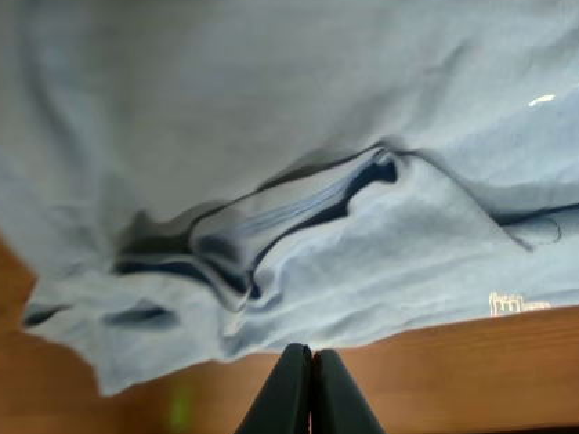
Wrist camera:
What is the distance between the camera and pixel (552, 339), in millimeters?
281 millimeters
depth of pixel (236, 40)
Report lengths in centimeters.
14.0 centimeters
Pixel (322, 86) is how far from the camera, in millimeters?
151 millimeters
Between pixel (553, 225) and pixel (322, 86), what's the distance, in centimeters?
12.8 centimeters
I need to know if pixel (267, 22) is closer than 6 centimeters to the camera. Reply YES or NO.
NO
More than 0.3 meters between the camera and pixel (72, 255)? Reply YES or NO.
NO
